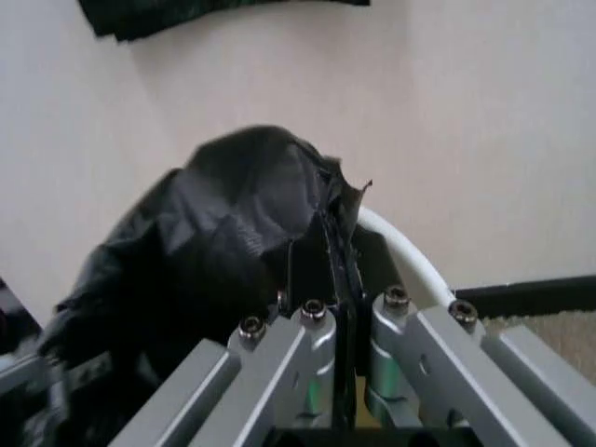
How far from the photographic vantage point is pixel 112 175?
0.427m

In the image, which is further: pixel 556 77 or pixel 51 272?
pixel 51 272

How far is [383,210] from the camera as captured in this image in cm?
40.8

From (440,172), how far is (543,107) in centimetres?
11.1

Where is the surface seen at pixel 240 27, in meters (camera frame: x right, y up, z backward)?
(-0.058, 0.160, -0.324)

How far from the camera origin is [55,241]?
19.53 inches

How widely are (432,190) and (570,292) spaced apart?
0.250m

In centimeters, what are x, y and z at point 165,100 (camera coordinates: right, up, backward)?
(-15.9, 11.5, -36.8)

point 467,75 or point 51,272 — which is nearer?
point 467,75

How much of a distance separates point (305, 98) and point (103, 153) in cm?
28.3

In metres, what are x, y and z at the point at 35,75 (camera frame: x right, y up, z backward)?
(-0.319, 0.138, -0.369)

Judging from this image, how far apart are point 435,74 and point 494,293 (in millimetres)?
276

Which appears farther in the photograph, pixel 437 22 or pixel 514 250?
pixel 514 250

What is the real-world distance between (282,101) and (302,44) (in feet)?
0.176

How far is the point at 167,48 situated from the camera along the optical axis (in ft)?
1.120

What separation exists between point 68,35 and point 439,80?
1.372 feet

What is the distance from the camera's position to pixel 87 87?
1.212ft

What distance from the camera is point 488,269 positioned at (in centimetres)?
43.4

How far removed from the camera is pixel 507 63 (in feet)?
1.009

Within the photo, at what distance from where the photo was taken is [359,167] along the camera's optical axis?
0.384m

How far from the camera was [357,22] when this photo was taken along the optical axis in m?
0.311
